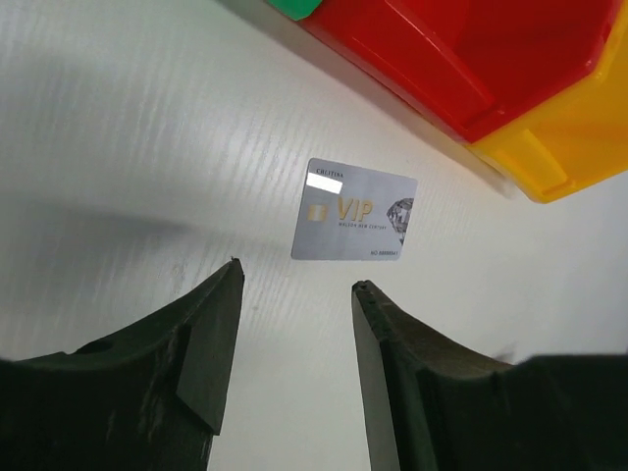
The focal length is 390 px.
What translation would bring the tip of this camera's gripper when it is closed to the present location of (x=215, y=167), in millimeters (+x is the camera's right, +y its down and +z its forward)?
(-37, -50, 14)

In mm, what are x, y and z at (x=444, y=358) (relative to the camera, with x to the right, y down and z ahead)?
(24, 22, 72)

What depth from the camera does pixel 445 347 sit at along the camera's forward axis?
0.080 meters

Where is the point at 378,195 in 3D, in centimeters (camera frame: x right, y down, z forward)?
(3.6, -2.6, 22.6)

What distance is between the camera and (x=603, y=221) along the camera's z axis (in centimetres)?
46.6

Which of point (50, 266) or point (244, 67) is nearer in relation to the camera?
point (50, 266)

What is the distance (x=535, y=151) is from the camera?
0.231m

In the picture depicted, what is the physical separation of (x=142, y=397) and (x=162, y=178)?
0.108 meters

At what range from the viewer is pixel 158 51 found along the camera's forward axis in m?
0.139

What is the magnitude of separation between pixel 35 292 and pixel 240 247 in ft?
0.265

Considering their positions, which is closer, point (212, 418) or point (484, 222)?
point (212, 418)

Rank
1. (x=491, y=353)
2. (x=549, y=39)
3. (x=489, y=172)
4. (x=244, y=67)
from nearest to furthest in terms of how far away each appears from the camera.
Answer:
(x=244, y=67)
(x=549, y=39)
(x=489, y=172)
(x=491, y=353)

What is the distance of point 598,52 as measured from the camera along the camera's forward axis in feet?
0.570

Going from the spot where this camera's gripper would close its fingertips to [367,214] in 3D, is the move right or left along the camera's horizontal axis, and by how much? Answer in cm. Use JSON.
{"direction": "right", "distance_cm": 3.6}

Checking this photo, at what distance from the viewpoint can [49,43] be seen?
0.120 meters

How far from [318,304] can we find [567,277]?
14.51 inches

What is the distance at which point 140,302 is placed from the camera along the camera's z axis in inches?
6.33

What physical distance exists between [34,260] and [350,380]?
0.196m

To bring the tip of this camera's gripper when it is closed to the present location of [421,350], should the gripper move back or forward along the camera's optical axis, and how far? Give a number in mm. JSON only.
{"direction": "back", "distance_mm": 71}

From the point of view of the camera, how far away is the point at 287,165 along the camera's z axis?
18.4 centimetres

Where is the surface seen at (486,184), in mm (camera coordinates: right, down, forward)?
(129, -42, 291)

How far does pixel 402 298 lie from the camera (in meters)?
0.268

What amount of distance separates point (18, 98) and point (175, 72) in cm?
5.1

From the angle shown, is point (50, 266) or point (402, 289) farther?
point (402, 289)

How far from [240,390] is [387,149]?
156mm

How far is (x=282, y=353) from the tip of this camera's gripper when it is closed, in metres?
0.082

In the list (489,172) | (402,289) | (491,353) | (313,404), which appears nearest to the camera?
(313,404)
